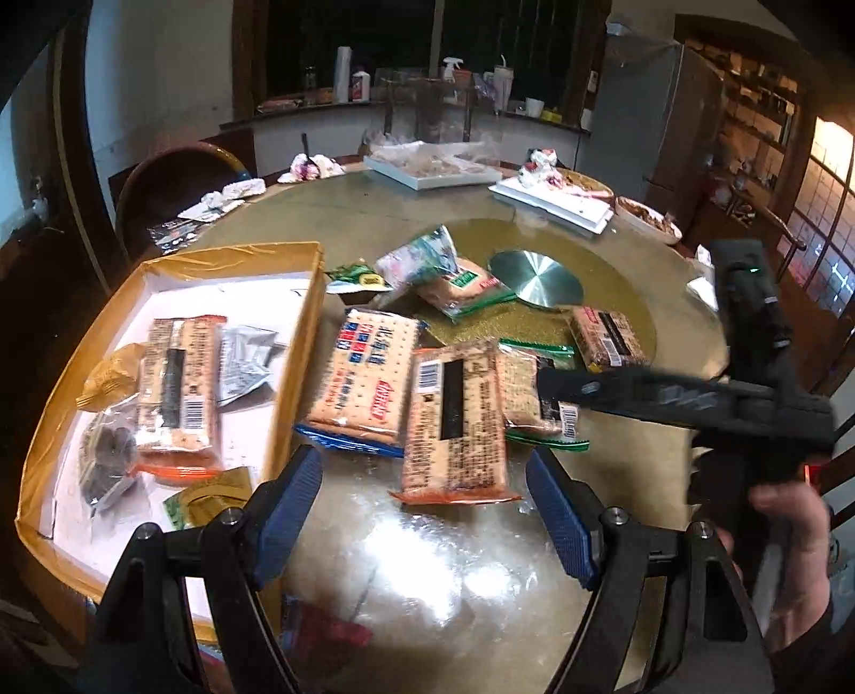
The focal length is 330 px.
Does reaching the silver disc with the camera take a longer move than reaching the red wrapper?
yes
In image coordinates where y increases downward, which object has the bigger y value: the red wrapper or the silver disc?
the red wrapper
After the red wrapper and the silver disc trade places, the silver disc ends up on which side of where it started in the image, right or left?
left
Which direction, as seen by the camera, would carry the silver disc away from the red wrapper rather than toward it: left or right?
right
